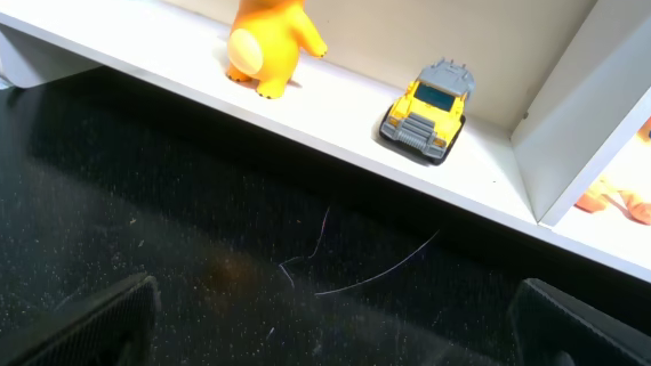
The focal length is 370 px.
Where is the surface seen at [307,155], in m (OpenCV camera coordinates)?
(-0.022, -0.033, 0.452)

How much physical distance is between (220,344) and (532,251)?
1.164 ft

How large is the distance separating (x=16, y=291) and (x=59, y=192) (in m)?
0.100

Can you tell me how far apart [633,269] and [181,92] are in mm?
396

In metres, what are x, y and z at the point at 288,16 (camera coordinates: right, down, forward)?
(-0.031, -0.138, 0.307)

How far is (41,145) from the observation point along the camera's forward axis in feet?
1.117

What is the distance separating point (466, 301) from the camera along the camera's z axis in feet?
1.092

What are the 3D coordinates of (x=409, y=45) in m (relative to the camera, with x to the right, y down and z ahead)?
(0.097, -0.159, 0.432)

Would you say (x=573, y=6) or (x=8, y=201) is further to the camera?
(x=573, y=6)

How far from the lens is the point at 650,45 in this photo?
25.2cm

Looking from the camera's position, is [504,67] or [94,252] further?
[504,67]

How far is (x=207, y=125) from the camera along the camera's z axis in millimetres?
445

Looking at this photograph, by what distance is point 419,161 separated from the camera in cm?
32.5

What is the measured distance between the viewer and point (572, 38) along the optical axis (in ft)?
1.247

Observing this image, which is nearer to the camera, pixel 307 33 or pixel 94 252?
pixel 94 252

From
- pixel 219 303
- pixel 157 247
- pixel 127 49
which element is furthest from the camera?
pixel 127 49

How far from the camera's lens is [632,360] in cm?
6.3

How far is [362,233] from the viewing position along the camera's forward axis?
0.369m

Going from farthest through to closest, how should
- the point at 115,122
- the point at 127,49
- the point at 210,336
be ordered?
the point at 115,122, the point at 127,49, the point at 210,336

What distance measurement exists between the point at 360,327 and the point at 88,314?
0.235m

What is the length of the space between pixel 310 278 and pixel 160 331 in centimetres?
11.9

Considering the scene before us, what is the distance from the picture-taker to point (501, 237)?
42.9 centimetres

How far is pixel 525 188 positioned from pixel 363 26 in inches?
9.94
